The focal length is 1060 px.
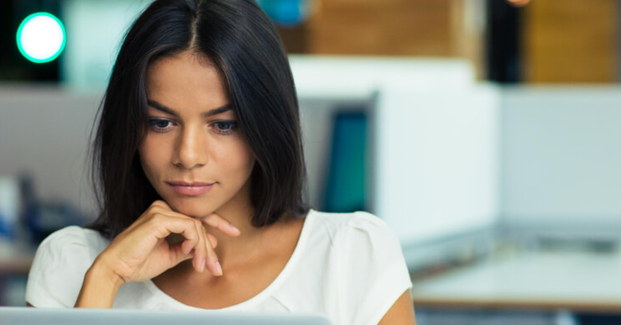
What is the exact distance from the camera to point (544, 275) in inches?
99.9

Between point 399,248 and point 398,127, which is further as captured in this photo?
point 398,127

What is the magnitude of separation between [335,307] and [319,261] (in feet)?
0.18

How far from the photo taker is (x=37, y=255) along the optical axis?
1.18 metres

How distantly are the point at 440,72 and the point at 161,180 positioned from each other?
89.0 inches

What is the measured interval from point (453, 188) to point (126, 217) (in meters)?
1.57

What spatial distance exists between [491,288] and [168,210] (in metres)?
1.40

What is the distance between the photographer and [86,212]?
298 centimetres

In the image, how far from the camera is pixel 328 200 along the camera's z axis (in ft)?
8.55

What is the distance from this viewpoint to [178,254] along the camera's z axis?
3.55 feet

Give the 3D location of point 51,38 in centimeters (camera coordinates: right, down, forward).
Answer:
(-241, -116, 984)

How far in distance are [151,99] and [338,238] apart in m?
0.25

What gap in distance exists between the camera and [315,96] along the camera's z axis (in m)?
2.80

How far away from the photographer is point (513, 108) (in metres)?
3.01

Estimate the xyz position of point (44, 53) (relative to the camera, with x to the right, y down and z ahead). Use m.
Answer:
(-2.49, -1.02, 9.88)

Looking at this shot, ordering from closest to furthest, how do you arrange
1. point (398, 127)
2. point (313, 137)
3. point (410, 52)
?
point (398, 127) < point (313, 137) < point (410, 52)

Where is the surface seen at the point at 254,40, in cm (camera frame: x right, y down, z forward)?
(-6, -12, 106)

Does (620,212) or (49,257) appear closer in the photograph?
(49,257)

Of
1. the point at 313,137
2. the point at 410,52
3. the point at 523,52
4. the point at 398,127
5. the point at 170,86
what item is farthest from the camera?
the point at 523,52

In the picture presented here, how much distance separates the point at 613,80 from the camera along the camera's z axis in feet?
21.2

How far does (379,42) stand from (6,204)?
9.02 ft

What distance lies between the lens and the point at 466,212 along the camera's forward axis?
275cm
